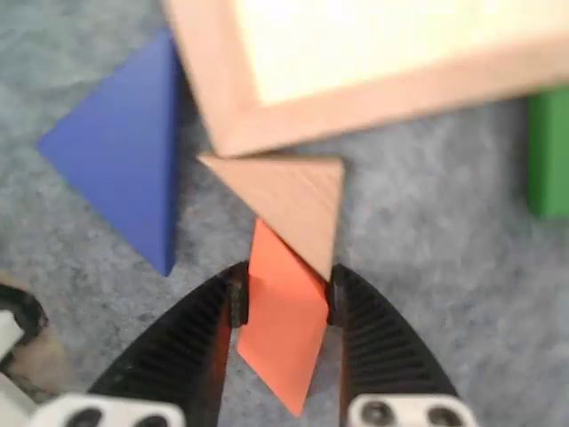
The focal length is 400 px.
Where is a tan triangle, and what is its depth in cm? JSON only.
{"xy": [289, 197], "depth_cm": 10.4}
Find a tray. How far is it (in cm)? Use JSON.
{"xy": [400, 89], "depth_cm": 8.8}
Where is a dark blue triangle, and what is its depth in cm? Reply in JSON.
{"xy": [125, 178], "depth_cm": 10.3}
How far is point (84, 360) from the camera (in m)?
0.144
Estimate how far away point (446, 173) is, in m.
0.107
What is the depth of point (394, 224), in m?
0.114
